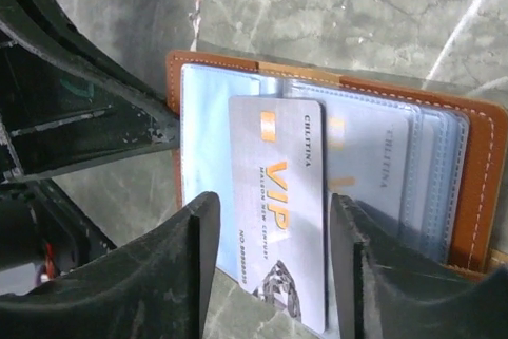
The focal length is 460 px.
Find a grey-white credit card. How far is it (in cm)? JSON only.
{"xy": [275, 124], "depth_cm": 17.0}
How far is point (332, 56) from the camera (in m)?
0.164
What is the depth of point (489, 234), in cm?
12.8
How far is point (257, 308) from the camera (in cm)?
21.9
